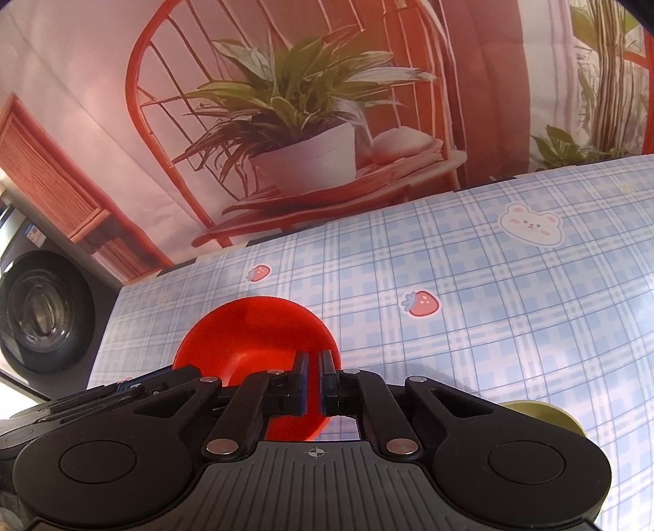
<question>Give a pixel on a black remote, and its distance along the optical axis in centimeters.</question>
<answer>I can't find the black remote in this picture.</answer>
<question>Locate the red bowls and estimate the distance from the camera (centimeters).</question>
<answer>(254, 335), 20.8 cm</answer>
<question>Depth reading at the surface at (61, 197)?</question>
<answer>40.2 cm or so.</answer>
